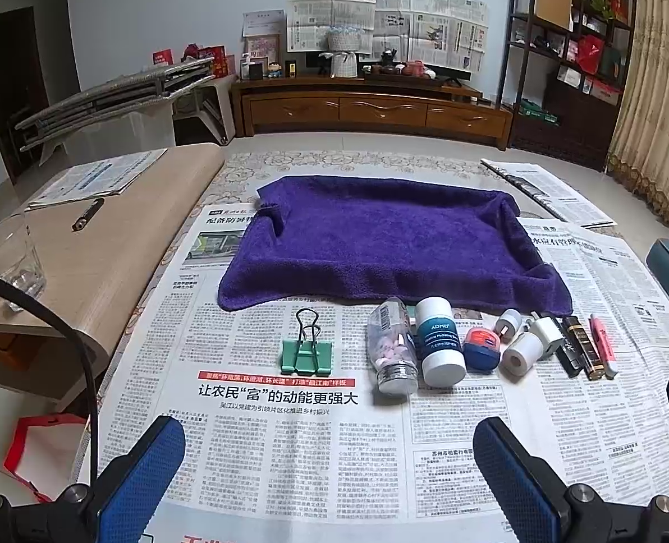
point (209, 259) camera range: 15.6in
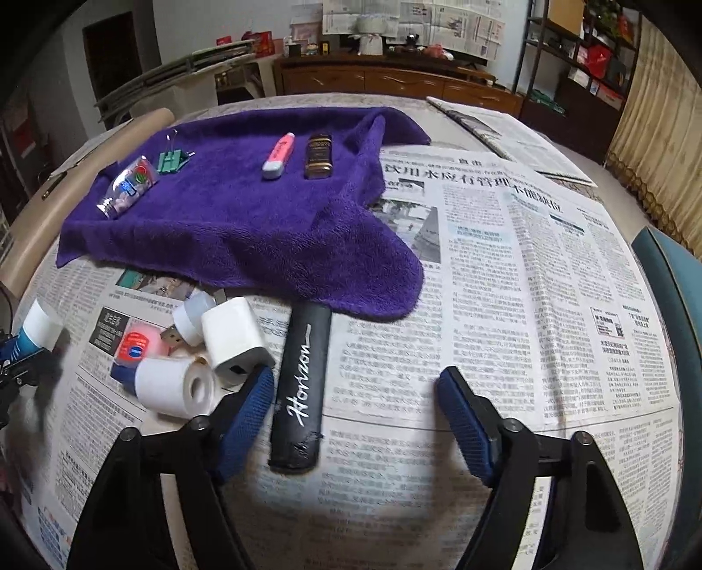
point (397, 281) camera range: 5.4in
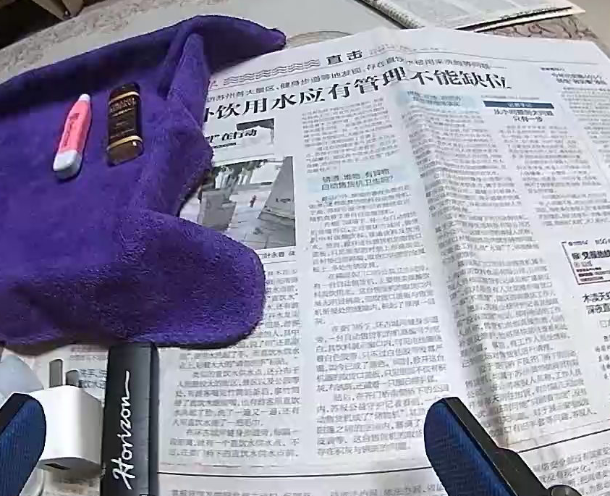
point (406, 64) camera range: 10.1in
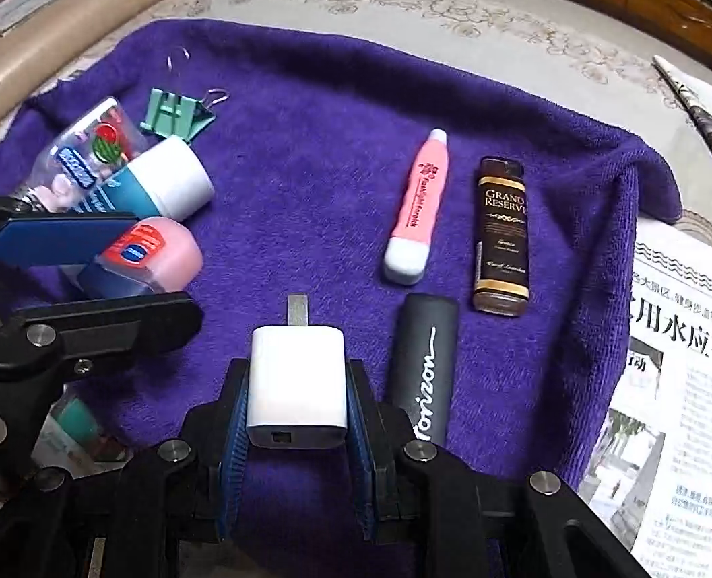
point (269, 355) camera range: 4.2in
